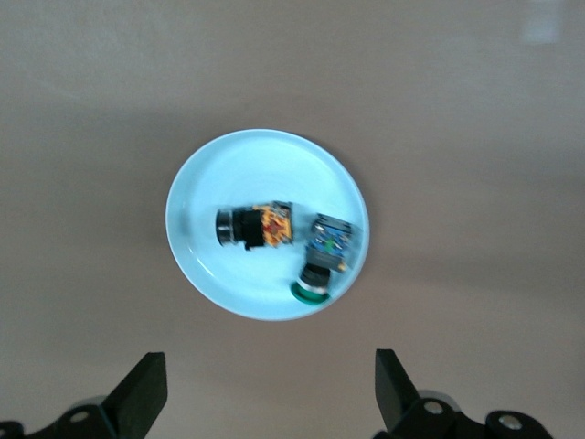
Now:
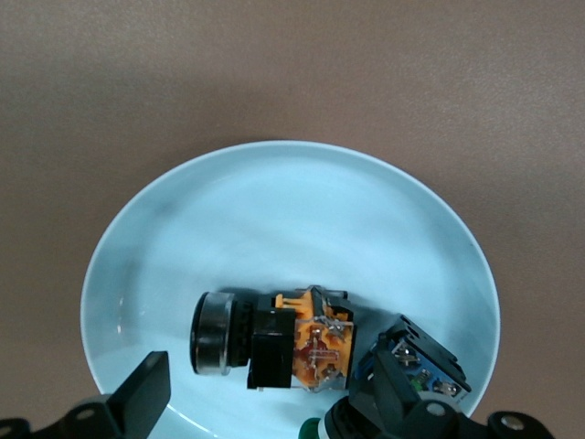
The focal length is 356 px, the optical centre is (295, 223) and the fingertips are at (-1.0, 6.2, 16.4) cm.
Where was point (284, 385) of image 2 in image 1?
[261, 244]
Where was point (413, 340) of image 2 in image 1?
[323, 222]
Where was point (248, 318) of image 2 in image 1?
[240, 216]
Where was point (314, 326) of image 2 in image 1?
[271, 214]
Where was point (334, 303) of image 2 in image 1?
[282, 205]
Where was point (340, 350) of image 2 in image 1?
[285, 225]
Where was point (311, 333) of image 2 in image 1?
[269, 218]
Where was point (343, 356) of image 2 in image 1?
[287, 228]
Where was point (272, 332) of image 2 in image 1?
[251, 219]
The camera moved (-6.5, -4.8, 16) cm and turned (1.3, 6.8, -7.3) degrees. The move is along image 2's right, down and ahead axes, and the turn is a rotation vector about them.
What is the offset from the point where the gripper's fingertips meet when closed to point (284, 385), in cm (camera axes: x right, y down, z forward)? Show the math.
In image 1: (261, 244)
Lens distortion: small
Without the rotation = (261, 244) rotated by (-1.3, -6.8, 7.3) degrees = (215, 245)
Disparity in y = 245 − 385 = -140 px
Pixels from centre = 245 − 223 = 22 px
Depth = (focal length × move down − pixels from centre × move ahead) / disparity = (356 × (-4.8) − 22 × 16) / (-140) = (-1708.8 − 352) / (-140) = -2060.8 / (-140) = 14.7 cm
Right of the camera = (x − centre x) × depth / focal length = (284 − 295) × 14.7 / 356 = -0.5 cm
Down from the camera = (y − centre y) × depth / focal length = (385 − 223) × 14.7 / 356 = 6.7 cm
From the fingertips = (right, down, depth) − fingertips = (-0.5, 6.7, 14.7) − (-1.0, 6.2, 16.4) = (0.5, 0.5, -1.7) cm
Between the fingers? yes
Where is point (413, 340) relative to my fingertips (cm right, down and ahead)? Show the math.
In image 1: (323, 222)
Lens distortion: small
Without the rotation = (323, 222) rotated by (-1.3, -6.8, 7.3) degrees = (280, 231)
Disparity in x = 280 − 413 = -133 px
Pixels from centre = 280 − 295 = -15 px
Depth = (focal length × move right − pixels from centre × move ahead) / disparity = (356 × (-6.5) − (-15) × 16) / (-133) = (-2314 − (-240)) / (-133) = -2074 / (-133) = 15.6 cm
Right of the camera = (x − centre x) × depth / focal length = (413 − 295) × 15.6 / 356 = 5.2 cm
Down from the camera = (y − centre y) × depth / focal length = (340 − 223) × 15.6 / 356 = 5.1 cm
From the fingertips = (right, down, depth) − fingertips = (5.2, 5.1, 15.6) − (-1.0, 6.2, 16.4) = (6.2, -1.1, -0.8) cm
Between the fingers? no
